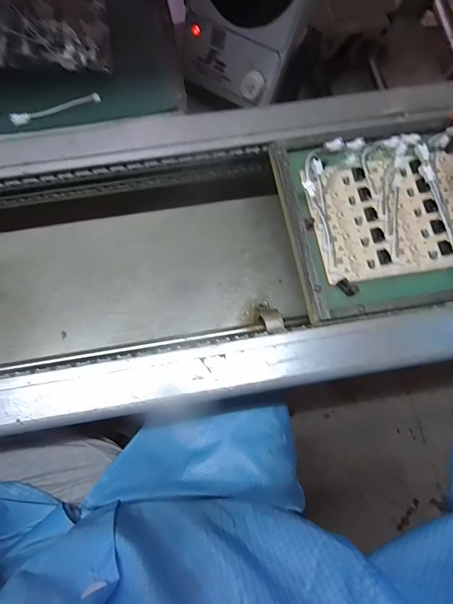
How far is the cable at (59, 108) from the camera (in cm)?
35.7
